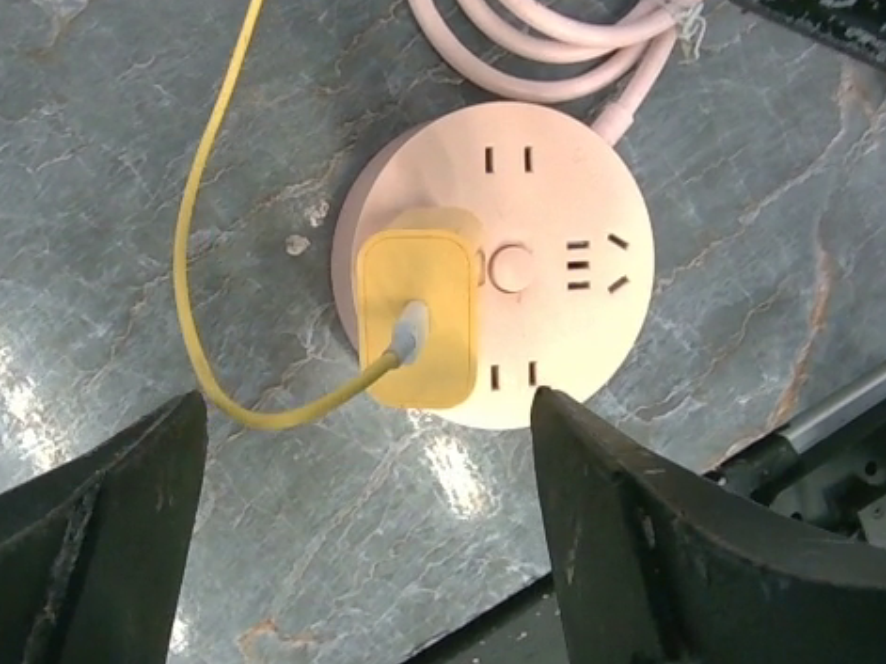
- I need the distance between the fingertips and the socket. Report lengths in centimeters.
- 11.1 cm
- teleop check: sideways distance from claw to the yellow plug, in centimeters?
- right by 1.2 cm
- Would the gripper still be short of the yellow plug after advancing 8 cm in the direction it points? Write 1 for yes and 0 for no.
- 0
